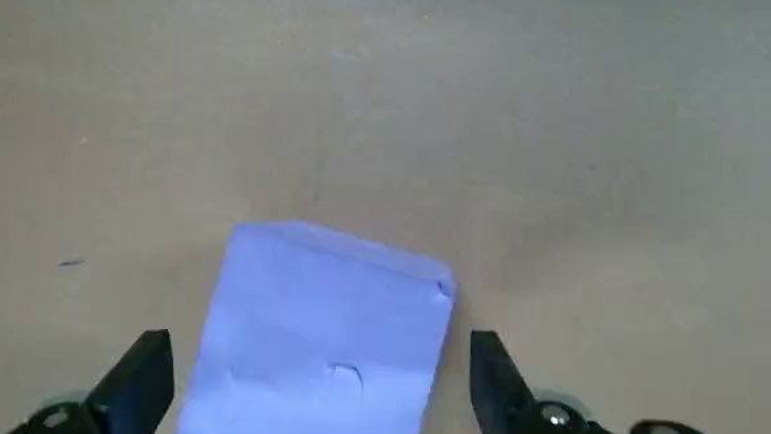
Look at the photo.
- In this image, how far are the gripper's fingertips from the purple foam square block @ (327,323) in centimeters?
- It's 2.9 centimetres.
